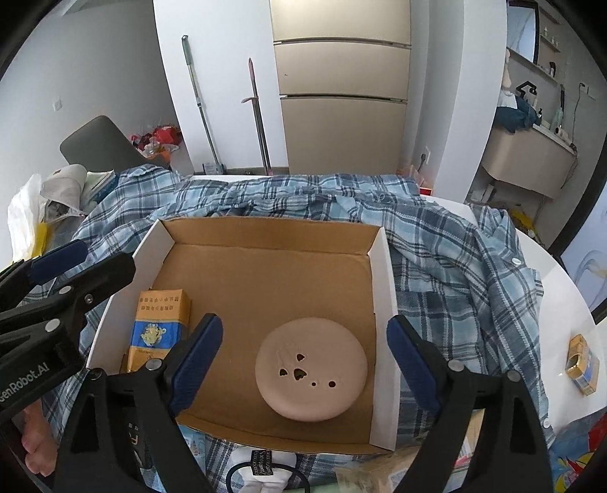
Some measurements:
Query: What's the additional depth of the spot at <490, 170> compared with the spot at <381, 283> in inches?
Result: ~29.5 inches
Query: depth from camera for the spot at <395, 421>
Measure in inches.
Result: ~4.0 inches
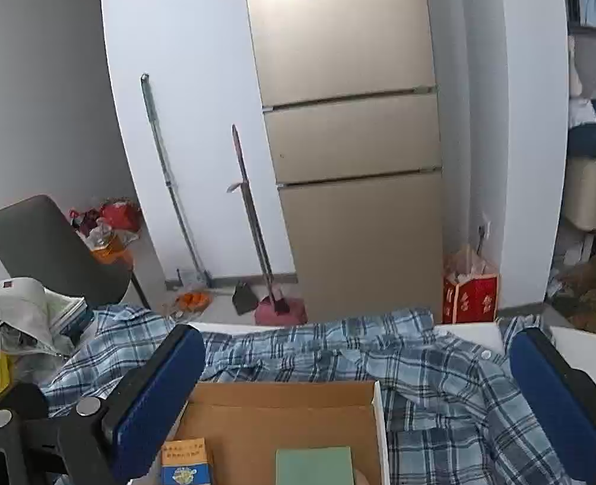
Query: What's the additional depth of the spot at <215, 101> compared with the spot at <130, 391> in inches?
Result: ~57.7 inches
Query: depth from camera for the spot at <536, 367>
Measure in inches.
Result: ~3.1 inches
